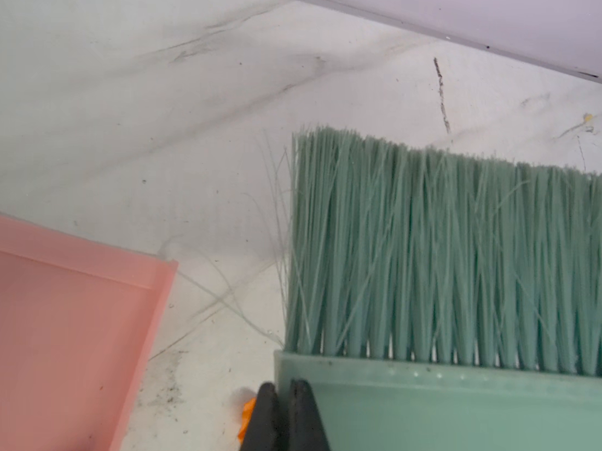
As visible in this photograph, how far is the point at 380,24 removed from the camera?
1.037 ft

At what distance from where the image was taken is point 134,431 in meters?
0.183

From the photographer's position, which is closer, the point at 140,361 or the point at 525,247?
the point at 525,247

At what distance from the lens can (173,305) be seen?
0.662 ft

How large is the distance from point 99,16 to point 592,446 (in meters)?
0.299

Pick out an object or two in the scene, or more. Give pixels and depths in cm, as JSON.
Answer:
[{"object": "mint-green plastic hand brush", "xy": [469, 441], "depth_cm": 10.9}]

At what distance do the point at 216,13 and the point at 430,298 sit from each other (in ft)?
0.778

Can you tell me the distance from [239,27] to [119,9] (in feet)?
0.264

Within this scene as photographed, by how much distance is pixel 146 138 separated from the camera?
215 millimetres

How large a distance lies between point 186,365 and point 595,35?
50.3cm

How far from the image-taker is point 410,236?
113 millimetres

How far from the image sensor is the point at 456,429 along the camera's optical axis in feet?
0.355

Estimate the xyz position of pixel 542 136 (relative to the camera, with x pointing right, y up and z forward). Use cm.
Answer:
(23.3, 8.1, 36.4)

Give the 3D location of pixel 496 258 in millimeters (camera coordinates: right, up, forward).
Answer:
(60, -9, 119)

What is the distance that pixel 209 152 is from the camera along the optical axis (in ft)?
0.752

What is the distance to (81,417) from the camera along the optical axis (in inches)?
6.90

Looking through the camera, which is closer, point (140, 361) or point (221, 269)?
point (140, 361)

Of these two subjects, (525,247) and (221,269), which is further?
(221,269)
